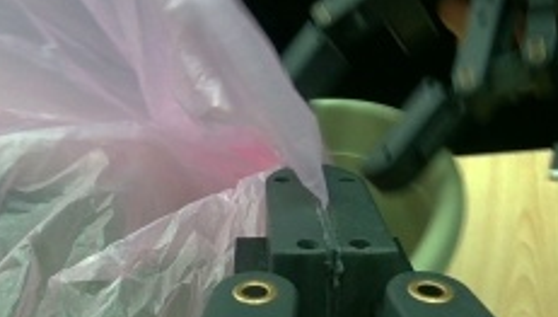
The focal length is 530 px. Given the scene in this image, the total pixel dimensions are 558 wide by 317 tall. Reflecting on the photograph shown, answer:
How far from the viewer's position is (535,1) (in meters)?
0.184

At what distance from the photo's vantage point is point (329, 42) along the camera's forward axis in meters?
0.238

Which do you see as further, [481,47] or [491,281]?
[491,281]

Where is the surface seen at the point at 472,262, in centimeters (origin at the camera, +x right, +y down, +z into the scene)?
(16.0, 8.6, 43.0)

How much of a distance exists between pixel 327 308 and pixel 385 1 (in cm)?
17.8

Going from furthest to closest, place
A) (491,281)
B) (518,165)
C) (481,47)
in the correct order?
(518,165) > (491,281) > (481,47)

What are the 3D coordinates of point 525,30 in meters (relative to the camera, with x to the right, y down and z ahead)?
(0.084, -0.043, 0.185)

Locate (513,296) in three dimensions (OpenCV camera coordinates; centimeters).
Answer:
(17.6, 10.4, 38.9)

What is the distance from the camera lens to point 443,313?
0.070 m

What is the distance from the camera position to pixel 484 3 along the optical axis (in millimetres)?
191

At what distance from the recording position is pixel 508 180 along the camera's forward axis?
1.655 feet

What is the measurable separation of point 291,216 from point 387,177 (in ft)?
0.327

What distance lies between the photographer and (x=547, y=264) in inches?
15.94

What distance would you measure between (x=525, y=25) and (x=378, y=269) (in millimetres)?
138

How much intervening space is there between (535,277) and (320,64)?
27.3cm

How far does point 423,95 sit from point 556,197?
34.2 centimetres

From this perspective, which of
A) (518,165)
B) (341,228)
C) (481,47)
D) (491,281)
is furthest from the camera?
(518,165)

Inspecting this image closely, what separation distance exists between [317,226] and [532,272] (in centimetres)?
37.3

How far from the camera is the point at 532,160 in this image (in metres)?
0.518

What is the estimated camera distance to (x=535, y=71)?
0.582ft

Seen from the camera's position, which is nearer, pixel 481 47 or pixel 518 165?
pixel 481 47

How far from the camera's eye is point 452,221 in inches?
7.06
